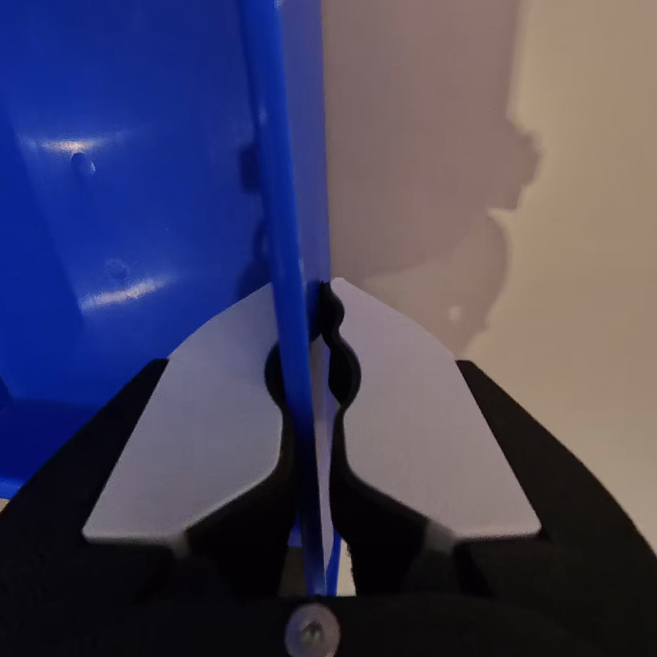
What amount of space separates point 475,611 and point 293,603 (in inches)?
0.81

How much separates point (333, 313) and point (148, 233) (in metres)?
0.097

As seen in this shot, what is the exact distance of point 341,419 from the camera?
0.083 metres

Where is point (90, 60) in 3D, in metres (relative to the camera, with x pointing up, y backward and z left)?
(0.087, -0.145, 0.077)

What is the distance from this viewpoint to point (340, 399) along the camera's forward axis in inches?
4.28

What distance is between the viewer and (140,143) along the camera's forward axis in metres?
0.157

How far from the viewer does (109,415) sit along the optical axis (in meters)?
0.083

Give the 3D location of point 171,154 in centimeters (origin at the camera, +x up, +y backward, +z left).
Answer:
(6.1, -15.7, 5.5)

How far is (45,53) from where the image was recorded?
0.483 feet

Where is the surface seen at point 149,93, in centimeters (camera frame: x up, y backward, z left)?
(7.7, -14.7, 5.9)

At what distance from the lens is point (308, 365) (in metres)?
0.090

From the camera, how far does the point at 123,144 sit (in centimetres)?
15.9

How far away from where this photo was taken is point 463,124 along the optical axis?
14.5 cm

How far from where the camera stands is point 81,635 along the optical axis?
0.052m
